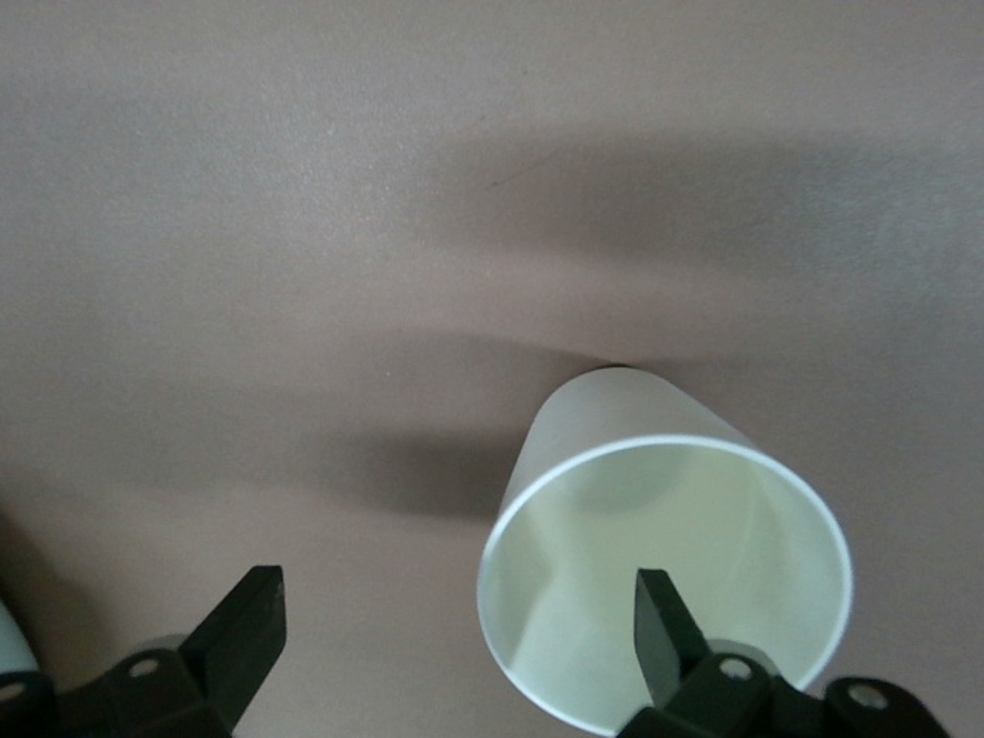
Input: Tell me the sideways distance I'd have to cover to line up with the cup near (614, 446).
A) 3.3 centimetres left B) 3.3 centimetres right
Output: B)
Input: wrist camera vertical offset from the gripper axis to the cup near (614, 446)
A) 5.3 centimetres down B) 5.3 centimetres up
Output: B)
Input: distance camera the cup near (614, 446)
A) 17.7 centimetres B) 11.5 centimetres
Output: B)
